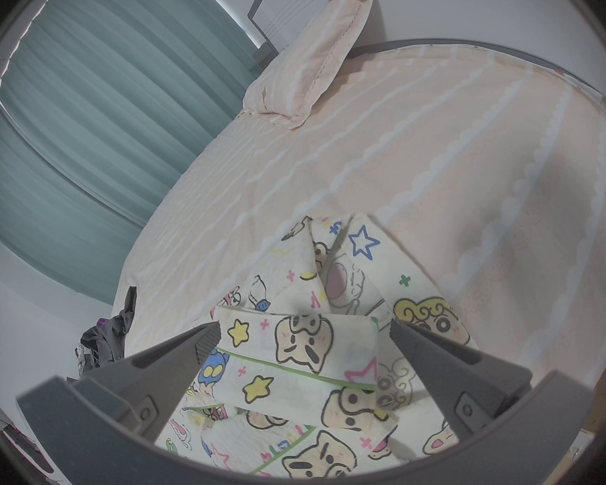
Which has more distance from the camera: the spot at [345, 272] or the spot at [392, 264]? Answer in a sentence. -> Of the spot at [392, 264] and the spot at [345, 272], the one farther from the camera is the spot at [345, 272].
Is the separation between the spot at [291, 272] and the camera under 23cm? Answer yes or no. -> yes
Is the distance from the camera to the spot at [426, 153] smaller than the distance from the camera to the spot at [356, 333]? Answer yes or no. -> no
